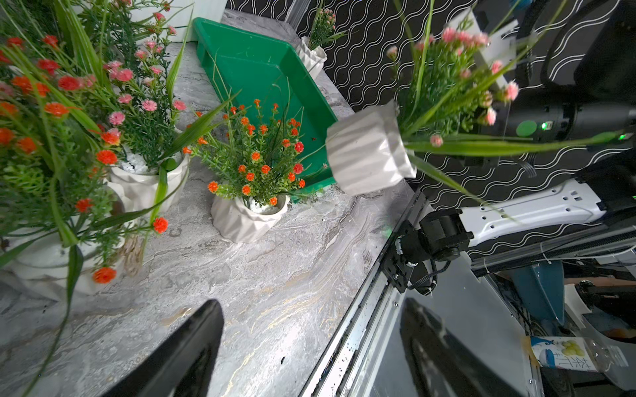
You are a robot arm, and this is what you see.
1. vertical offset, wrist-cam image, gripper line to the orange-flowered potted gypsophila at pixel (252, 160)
1.0 centimetres up.
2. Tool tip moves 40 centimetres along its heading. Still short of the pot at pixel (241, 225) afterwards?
No.
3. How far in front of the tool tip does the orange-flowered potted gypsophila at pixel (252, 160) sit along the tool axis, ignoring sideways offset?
Approx. 15.1 centimetres.
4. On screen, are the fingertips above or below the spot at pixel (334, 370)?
Above.
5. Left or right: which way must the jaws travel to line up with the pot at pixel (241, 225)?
Left.
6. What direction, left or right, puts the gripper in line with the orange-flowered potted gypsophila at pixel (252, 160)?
Left.
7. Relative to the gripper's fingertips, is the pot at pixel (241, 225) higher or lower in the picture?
Higher.
